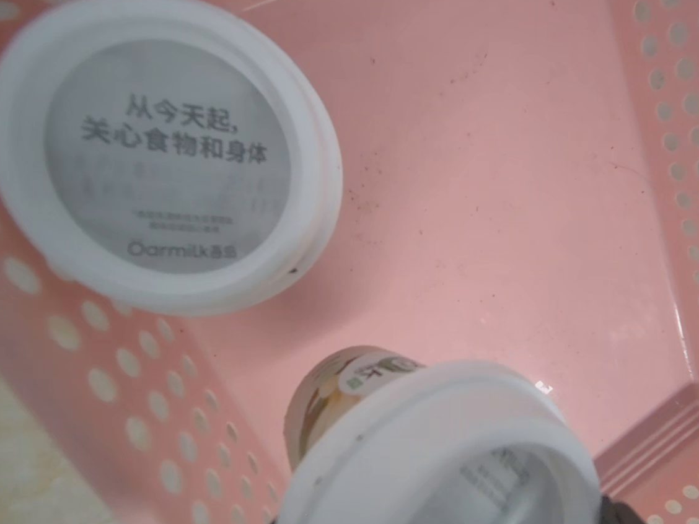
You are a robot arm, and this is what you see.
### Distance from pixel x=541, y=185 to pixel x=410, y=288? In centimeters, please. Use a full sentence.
Pixel x=410, y=288 and pixel x=541, y=185 sit about 8.1 cm from each other.

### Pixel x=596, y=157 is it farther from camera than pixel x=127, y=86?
yes

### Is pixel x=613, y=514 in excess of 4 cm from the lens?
yes

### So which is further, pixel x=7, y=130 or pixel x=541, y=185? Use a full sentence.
Of pixel x=7, y=130 and pixel x=541, y=185, the one farther from the camera is pixel x=541, y=185.

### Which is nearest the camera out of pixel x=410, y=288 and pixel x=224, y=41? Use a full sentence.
Looking at pixel x=410, y=288 and pixel x=224, y=41, the camera sits closer to pixel x=224, y=41.

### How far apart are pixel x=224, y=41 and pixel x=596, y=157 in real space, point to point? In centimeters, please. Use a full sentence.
The actual distance between pixel x=224, y=41 and pixel x=596, y=157 is close to 17.9 cm.

